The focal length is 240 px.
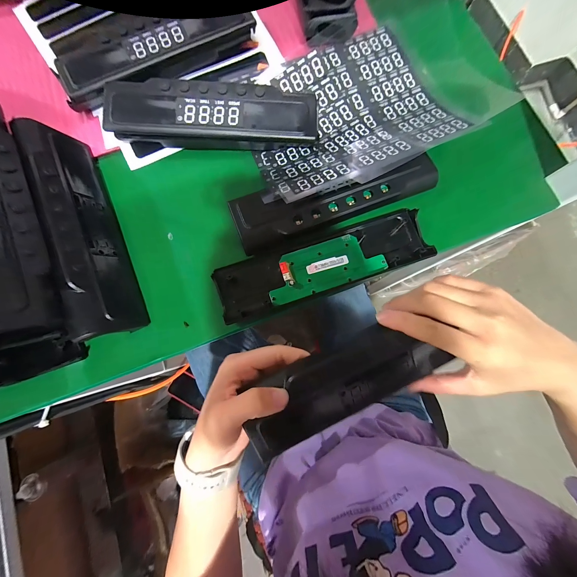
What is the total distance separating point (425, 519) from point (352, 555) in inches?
2.58

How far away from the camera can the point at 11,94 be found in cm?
31.9

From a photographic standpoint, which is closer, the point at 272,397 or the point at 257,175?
the point at 272,397

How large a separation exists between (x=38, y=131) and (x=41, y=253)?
14.7cm

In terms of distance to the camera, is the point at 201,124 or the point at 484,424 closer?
the point at 201,124

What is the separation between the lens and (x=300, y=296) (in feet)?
0.906

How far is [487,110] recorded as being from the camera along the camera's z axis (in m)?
0.300

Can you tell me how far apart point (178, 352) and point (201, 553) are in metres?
0.187

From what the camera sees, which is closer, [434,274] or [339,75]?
[339,75]

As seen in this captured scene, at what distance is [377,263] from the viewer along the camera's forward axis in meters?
0.282

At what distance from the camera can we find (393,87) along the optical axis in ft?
1.096

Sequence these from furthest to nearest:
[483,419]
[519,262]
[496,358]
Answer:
[519,262] > [483,419] > [496,358]

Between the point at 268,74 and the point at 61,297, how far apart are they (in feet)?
1.171

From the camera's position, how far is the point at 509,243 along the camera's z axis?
69.3 cm

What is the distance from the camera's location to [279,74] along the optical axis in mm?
321

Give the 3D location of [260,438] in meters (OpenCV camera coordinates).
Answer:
(-0.023, 0.126, 0.204)

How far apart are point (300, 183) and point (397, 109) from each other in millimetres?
185

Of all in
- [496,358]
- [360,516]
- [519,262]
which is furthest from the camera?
[519,262]

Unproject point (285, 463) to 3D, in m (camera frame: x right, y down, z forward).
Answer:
(-0.004, 0.260, 0.364)

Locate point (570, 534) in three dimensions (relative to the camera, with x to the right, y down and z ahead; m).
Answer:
(0.191, 0.166, 0.166)

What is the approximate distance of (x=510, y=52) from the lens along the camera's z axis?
119.0 cm

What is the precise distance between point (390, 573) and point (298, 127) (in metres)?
0.413

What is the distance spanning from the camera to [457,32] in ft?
1.093
